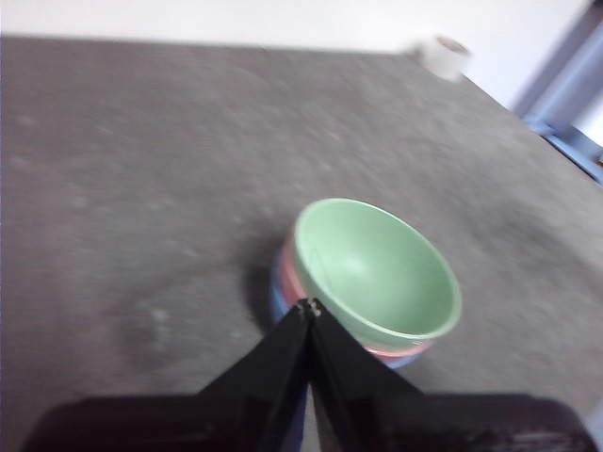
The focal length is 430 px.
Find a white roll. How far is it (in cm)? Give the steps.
Pixel: (444, 55)
Endpoints: (423, 47), (464, 67)
Apparent size = √((464 - 423)² + (67 - 47)²) = 46 px
Physical size ≈ 11.0 cm
Distance = focal length · physical size / apparent size = 430 · 11.0 / 46 = 102.8 cm
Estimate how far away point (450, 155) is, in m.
0.777
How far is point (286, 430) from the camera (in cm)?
9.2
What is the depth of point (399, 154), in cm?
72.1
